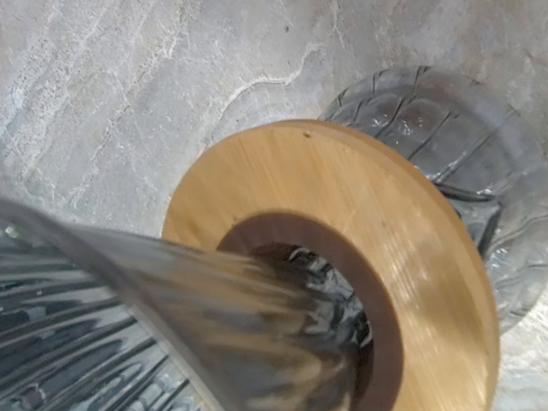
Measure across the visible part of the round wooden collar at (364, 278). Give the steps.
Real size ≈ 8.6 cm
Opposite edges: (227, 138), (490, 407)
Size in pixels = √((490 − 227)² + (407 − 138)²) = 376 px
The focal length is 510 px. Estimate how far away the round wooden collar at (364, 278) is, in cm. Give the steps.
Distance = focal length × real size ÷ size in pixels = 510 × 8.6 ÷ 376 = 11.7 cm
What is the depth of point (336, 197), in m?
0.120
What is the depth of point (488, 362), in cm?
11.0
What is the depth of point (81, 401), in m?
0.125
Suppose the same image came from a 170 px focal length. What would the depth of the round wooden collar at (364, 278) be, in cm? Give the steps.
Distance = focal length × real size ÷ size in pixels = 170 × 8.6 ÷ 376 = 3.9 cm
